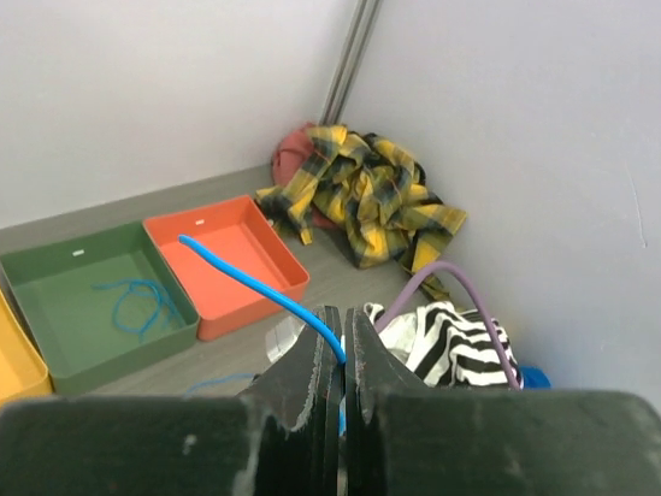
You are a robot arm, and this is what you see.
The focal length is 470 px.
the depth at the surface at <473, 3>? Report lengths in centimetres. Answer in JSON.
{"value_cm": 70.5}
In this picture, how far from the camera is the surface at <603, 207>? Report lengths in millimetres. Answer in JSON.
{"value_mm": 651}
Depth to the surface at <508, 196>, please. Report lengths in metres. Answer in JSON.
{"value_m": 0.757}
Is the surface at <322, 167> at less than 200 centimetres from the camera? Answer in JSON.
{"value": true}
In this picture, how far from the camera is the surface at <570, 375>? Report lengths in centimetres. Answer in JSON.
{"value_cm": 76.7}
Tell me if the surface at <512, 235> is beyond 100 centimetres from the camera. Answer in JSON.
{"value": false}
